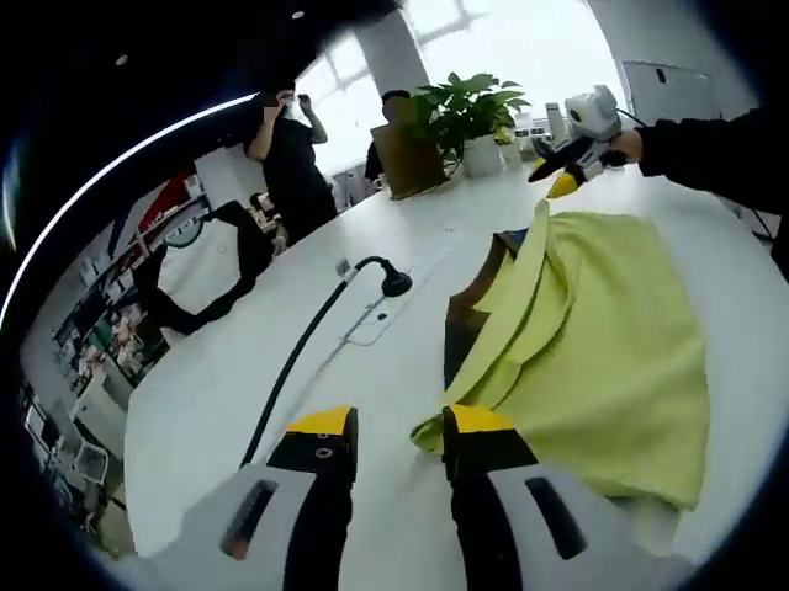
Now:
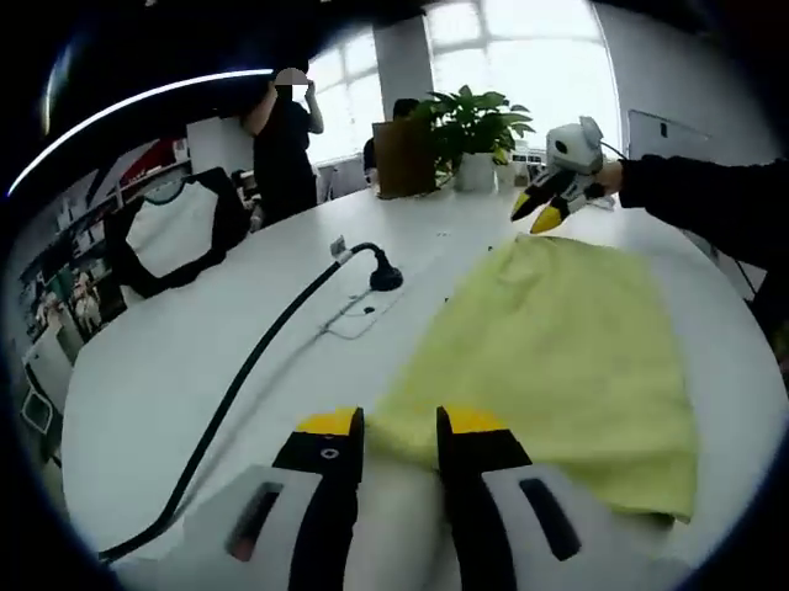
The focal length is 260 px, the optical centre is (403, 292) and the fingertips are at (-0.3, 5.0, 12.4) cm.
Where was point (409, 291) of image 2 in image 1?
[419, 291]
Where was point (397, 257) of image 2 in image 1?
[410, 259]
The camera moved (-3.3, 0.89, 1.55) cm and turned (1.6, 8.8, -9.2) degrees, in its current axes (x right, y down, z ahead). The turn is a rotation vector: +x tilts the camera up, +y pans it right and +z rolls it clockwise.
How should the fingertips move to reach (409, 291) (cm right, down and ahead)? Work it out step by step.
Same point in image 1: (419, 291)
Lens distortion: small
Without the rotation = (419, 291) rotated by (-1.6, -8.8, 9.2) degrees = (379, 298)
Shift in x = 379 - 409 = -30 px
Pixels from centre = 379 - 403 = -24 px
Depth = (focal length * move right - pixels from centre * move ahead) / shift = (260 * (-3.3) - (-24) * 1.55) / (-30) = (-858 - (-37.2)) / (-30) = -820.8 / (-30) = 27.4 cm
Right of the camera = (x - centre x) * depth / focal length = (409 - 403) * 27.4 / 260 = 0.6 cm
Down from the camera = (y - centre y) * depth / focal length = (291 - 292) * 27.4 / 260 = -0.1 cm
From the fingertips = (right, down, depth) - fingertips = (0.6, -0.1, 27.4) - (-0.3, 5.0, 12.4) = (0.9, -5.1, 15.0) cm
If I closed now, would that point be between the fingertips? no
